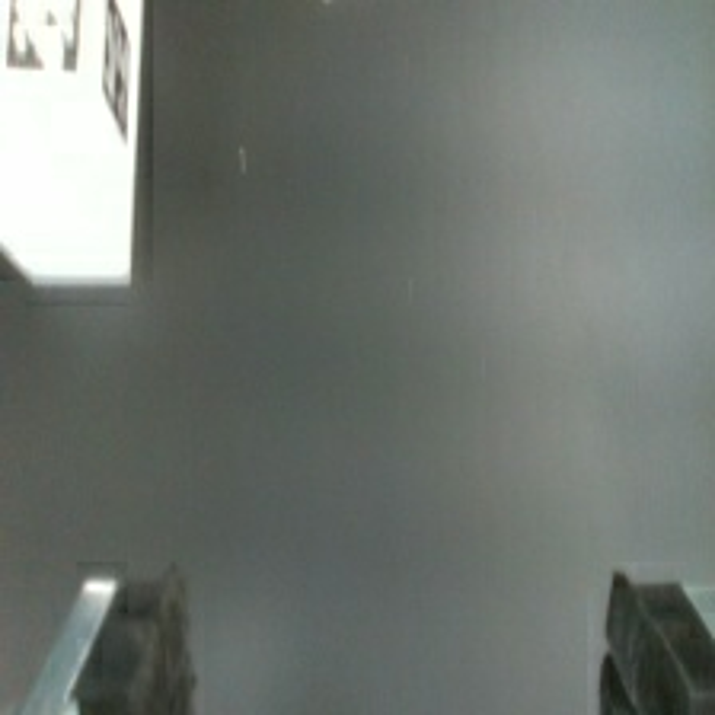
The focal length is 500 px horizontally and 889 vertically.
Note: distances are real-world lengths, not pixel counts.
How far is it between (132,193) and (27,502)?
0.206 ft

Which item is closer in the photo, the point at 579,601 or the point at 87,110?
the point at 87,110

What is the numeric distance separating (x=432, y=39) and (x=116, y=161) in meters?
0.11

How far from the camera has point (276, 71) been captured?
0.18 m

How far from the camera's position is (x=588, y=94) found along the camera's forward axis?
0.19 m

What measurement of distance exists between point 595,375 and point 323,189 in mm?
101

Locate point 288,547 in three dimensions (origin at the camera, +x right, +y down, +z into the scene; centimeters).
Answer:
(-2.3, 3.5, 16.0)

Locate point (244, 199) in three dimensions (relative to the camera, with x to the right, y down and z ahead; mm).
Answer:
(-41, -29, 173)

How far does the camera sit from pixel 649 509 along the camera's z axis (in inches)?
6.71

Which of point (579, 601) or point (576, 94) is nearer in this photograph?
point (579, 601)

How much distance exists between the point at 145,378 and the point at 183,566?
0.04 metres

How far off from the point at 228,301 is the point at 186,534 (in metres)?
0.04

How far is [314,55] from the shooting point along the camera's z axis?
18.1cm

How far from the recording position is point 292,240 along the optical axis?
172 mm

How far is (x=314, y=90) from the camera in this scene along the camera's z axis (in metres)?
0.18

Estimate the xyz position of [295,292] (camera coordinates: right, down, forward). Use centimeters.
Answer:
(-2.3, -1.1, 17.0)

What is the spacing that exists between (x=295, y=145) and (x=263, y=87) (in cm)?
1.6

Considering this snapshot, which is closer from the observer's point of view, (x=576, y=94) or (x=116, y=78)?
(x=116, y=78)

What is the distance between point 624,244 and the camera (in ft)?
0.60

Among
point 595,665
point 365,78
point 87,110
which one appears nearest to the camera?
point 87,110

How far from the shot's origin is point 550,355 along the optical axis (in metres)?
0.18

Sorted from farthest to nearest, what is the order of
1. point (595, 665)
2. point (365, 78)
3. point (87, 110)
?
point (365, 78), point (595, 665), point (87, 110)

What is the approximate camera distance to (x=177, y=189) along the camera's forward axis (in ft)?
0.56
